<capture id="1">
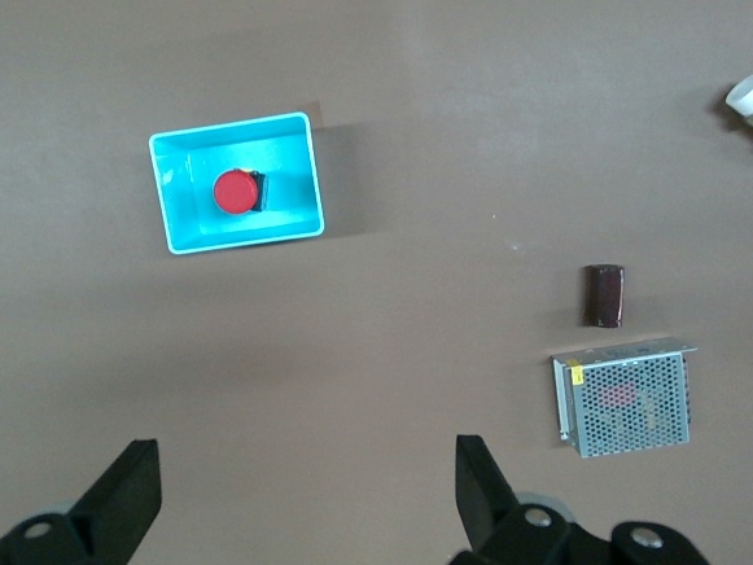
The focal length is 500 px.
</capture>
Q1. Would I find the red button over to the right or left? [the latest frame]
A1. Left

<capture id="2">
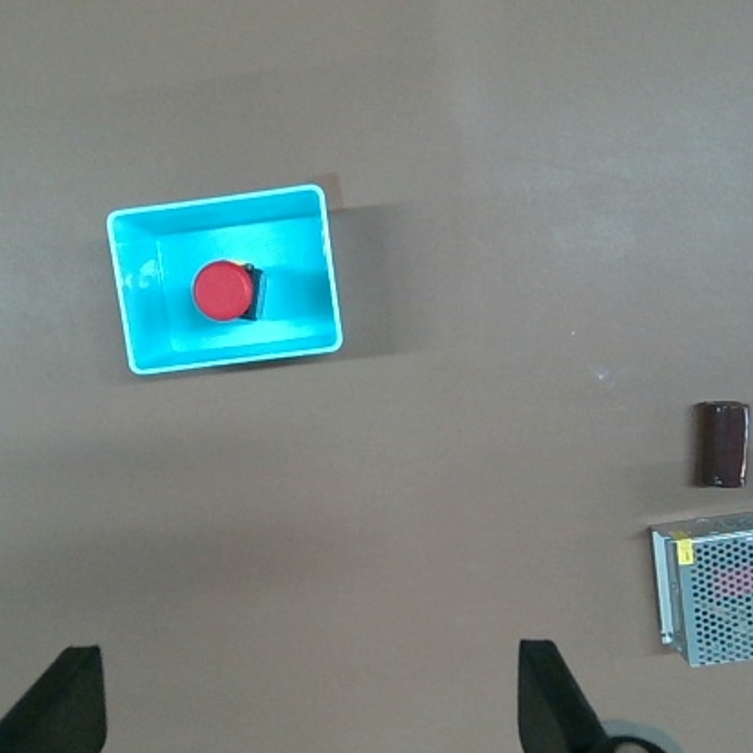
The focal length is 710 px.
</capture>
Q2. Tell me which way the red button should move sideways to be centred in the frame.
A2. Right

